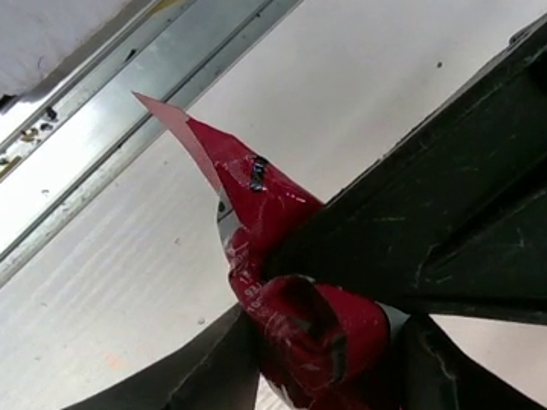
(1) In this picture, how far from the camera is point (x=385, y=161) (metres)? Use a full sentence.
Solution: From the viewpoint of this photo, point (x=385, y=161) is 0.121 m away.
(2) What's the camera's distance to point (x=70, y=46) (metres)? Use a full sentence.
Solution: The estimated depth of point (x=70, y=46) from the camera is 0.241 m.
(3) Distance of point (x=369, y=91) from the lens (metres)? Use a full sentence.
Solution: The camera's distance to point (x=369, y=91) comes out to 0.280 m.
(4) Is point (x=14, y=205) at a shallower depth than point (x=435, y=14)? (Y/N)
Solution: Y
